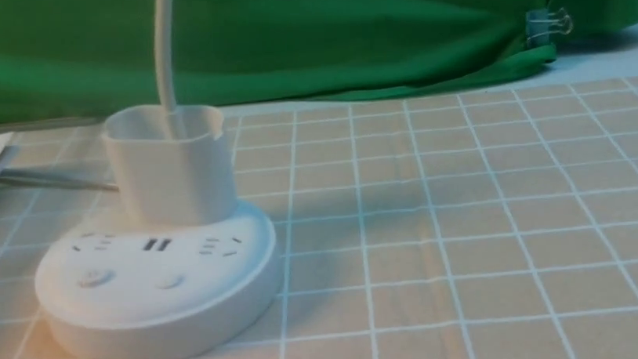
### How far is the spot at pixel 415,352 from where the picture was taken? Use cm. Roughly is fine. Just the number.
35

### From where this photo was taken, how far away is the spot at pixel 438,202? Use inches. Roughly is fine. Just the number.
19

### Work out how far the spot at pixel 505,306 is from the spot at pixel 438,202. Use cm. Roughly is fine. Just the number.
11

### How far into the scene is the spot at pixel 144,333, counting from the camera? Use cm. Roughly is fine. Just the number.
36

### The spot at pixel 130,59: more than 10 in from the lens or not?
Yes.

